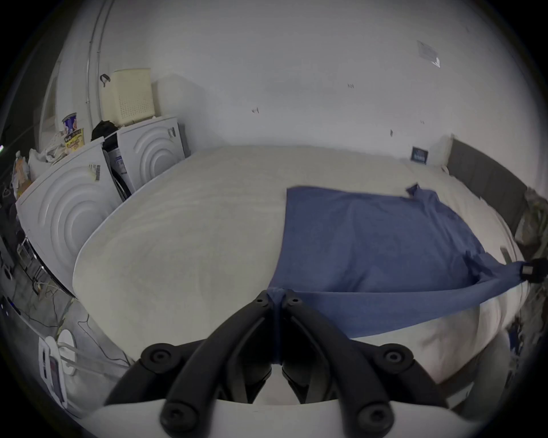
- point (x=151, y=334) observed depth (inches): 6.8
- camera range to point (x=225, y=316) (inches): 8.3
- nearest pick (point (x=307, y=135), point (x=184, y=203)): point (x=184, y=203)
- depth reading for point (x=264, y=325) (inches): 3.0
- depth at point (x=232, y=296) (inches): 9.4
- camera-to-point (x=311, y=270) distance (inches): 10.7
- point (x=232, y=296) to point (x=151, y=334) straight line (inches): 6.5
